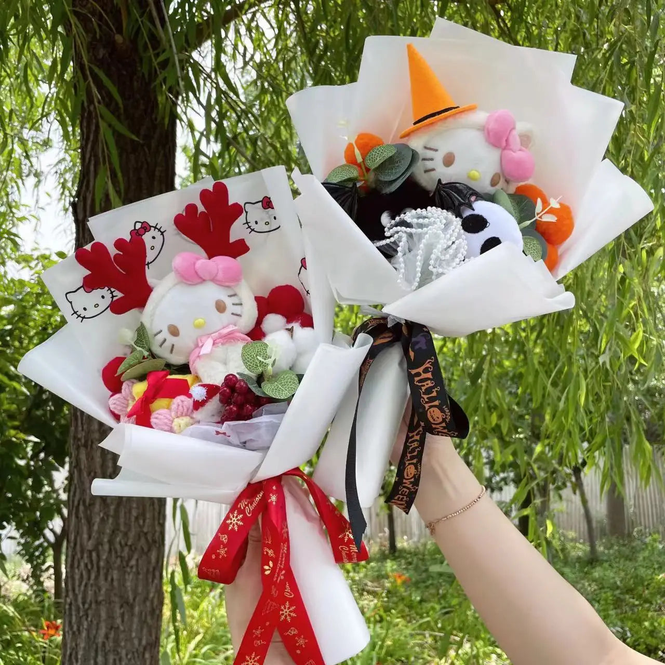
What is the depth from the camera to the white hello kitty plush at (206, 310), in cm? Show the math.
Edge pixels: (203, 257), (203, 382)
Real size across the view ≈ 14.1 cm
Apparent size = 382 − 257 = 125 px
Focal length ≈ 620 px
Distance = focal length × real size / apparent size = 620 × 14.1 / 125 = 69.9 cm
